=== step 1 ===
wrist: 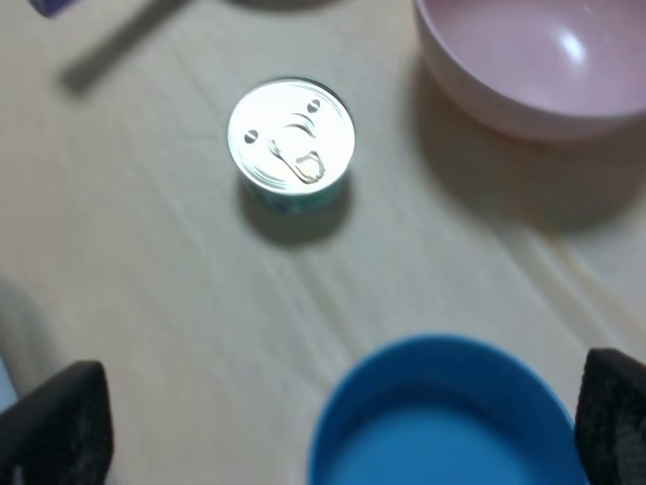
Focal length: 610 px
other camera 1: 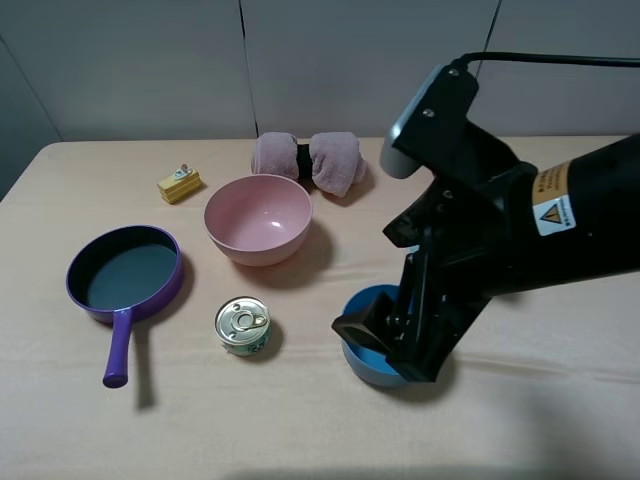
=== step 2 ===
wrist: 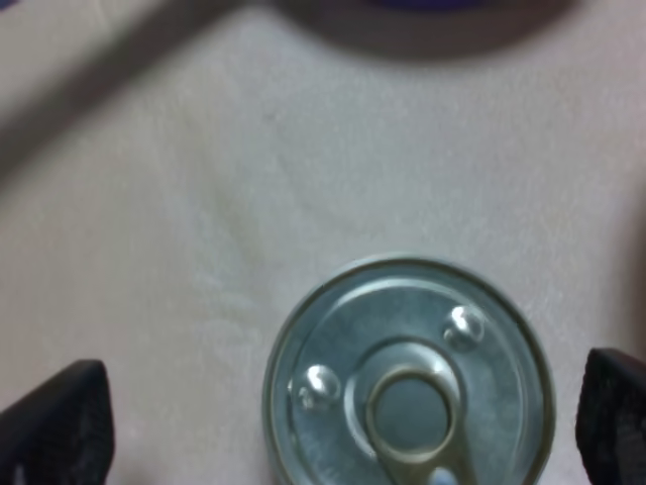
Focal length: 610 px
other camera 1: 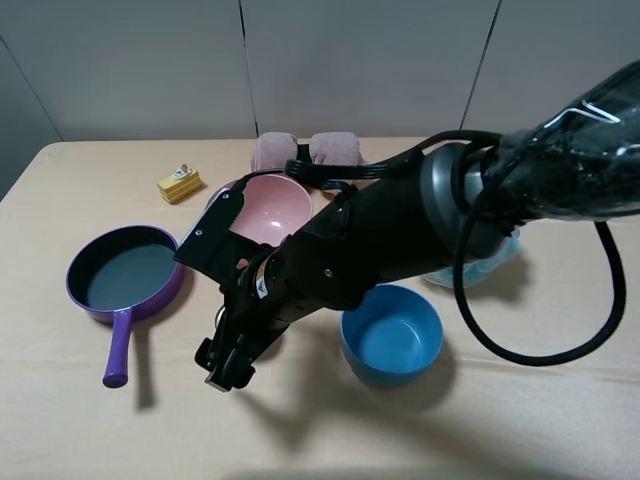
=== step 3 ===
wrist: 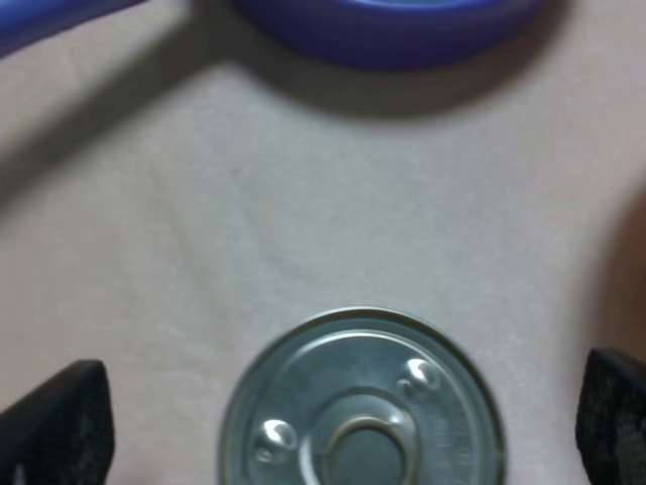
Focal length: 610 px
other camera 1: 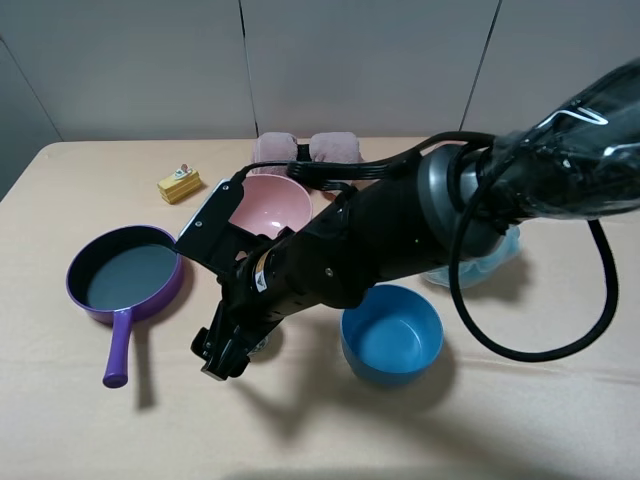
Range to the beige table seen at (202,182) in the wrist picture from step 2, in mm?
177
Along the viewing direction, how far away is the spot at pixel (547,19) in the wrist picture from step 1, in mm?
372
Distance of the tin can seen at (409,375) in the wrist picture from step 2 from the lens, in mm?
138
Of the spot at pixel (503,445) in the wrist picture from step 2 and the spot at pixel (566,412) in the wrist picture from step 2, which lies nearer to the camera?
spot at pixel (503,445) in the wrist picture from step 2
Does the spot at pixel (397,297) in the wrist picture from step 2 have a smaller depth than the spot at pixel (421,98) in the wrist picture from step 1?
Yes
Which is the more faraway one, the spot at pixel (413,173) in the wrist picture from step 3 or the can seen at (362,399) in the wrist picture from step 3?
spot at pixel (413,173) in the wrist picture from step 3
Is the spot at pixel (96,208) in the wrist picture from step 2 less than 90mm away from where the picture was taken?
No
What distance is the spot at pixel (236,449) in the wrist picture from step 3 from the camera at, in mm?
137
